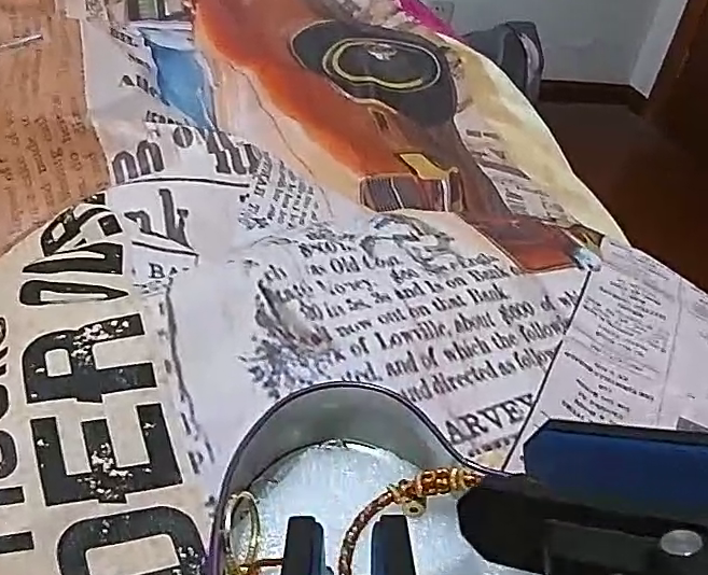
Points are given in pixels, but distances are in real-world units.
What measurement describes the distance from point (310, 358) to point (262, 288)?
0.033 m

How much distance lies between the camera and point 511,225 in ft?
1.025

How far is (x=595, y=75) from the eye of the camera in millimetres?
1976

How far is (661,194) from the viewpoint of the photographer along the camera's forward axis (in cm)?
171.1

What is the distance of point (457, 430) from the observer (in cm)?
20.8

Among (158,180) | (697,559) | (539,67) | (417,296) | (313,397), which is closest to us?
(697,559)

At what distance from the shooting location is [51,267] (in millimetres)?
236

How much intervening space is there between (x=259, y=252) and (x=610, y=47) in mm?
2021

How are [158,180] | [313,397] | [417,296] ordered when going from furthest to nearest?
[158,180]
[417,296]
[313,397]

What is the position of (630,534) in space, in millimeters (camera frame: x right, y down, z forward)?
(47, 41, 99)

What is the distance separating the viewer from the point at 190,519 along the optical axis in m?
0.171

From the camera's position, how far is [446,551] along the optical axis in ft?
0.507

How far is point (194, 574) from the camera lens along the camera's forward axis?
0.160 m

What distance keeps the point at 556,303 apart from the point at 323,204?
0.156 meters

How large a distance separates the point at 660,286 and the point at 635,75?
2.051 metres

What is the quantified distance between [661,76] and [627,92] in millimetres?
151

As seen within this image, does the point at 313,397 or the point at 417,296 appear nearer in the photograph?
the point at 313,397

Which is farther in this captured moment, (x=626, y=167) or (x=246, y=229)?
(x=626, y=167)

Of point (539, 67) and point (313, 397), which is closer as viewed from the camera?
point (313, 397)

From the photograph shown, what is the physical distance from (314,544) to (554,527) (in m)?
0.043

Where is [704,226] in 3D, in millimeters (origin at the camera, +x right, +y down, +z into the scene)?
(951, -189, 1630)

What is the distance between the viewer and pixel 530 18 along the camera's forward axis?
67.28 inches

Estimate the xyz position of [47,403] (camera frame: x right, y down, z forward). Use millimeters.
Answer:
(-90, 32, 177)
